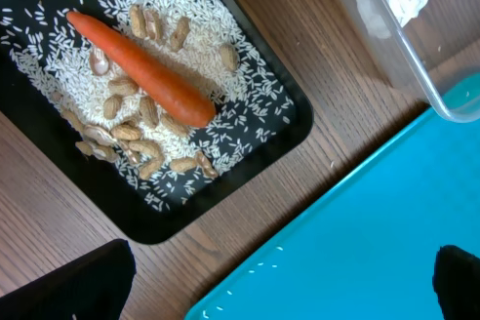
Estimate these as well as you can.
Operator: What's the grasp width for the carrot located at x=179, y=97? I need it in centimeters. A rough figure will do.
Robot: about 2 centimeters
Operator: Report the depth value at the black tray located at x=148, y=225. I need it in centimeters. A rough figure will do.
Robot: about 28 centimeters
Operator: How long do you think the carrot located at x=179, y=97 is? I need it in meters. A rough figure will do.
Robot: about 0.14 meters
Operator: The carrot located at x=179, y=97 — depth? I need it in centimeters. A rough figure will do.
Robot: about 25 centimeters
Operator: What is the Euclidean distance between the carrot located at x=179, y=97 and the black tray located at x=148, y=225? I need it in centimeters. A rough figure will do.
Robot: about 12 centimeters
